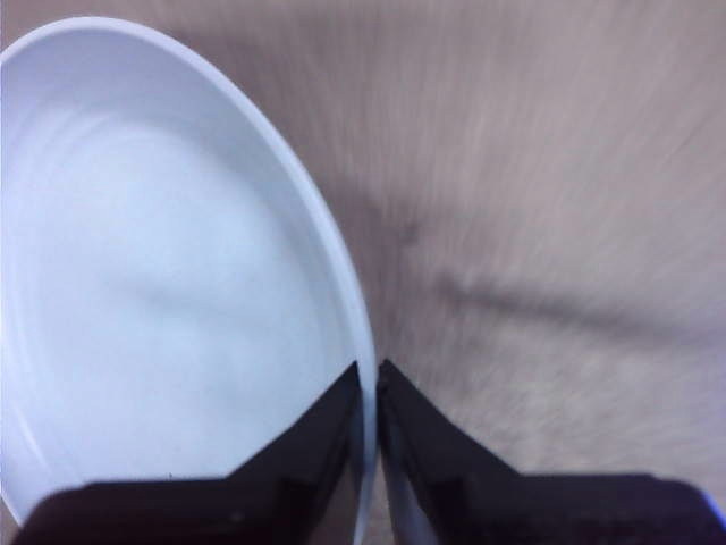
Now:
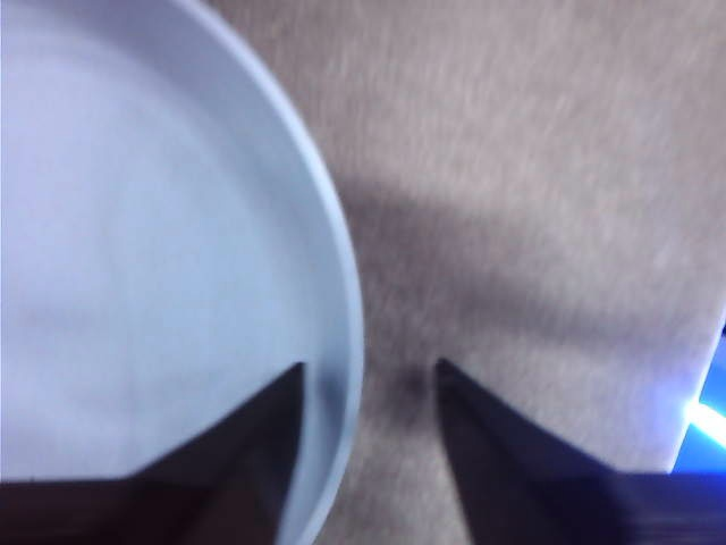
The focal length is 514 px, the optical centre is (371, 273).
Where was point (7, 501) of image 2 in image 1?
on the gripper
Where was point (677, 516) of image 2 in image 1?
on the gripper
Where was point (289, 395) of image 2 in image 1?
on the gripper
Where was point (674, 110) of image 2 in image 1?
out of view
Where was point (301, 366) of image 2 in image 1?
on the gripper
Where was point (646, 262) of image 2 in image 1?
out of view
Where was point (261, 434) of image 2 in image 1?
on the gripper
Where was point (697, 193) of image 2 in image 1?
out of view
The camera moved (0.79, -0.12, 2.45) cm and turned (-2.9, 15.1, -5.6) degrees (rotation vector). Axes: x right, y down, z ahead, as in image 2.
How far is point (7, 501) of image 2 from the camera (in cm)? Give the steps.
In image 1: it moves with the camera, so can't triangulate
Depth by eye ≈ 5.5 cm
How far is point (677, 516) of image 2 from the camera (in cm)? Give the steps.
In image 1: it moves with the camera, so can't triangulate
Depth by eye ≈ 5.2 cm
